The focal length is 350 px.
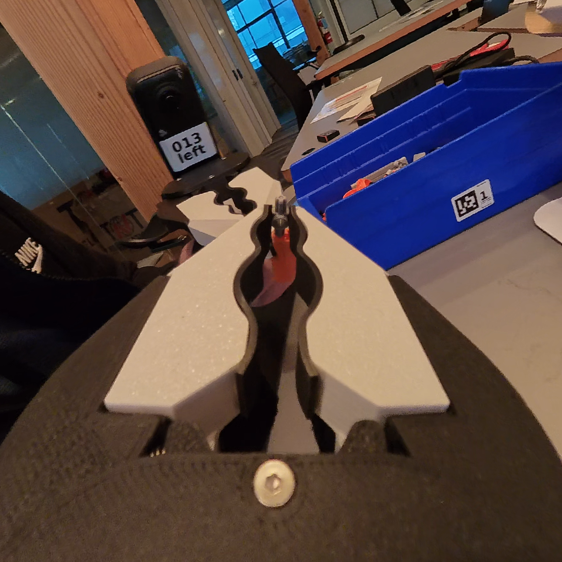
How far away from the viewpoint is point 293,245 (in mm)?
122

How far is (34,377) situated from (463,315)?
0.350 m

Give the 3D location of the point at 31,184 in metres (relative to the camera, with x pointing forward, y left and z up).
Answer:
(2.388, 1.759, 0.700)

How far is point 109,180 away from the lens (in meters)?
3.018

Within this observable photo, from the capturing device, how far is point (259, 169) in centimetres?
23.4

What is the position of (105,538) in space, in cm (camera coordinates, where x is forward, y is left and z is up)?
(4.8, 2.2, -3.2)

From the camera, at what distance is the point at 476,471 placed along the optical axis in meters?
0.059

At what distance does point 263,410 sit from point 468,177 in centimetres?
28.4

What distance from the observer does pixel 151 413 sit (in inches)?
2.59

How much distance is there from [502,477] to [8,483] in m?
0.075

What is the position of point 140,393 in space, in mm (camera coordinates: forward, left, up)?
(68, 26, -20)

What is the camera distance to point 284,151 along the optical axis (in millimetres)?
4453

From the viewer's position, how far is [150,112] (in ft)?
0.772

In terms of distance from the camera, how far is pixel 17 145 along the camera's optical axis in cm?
233.4

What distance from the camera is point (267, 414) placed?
30.3cm

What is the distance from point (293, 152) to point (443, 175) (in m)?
0.612
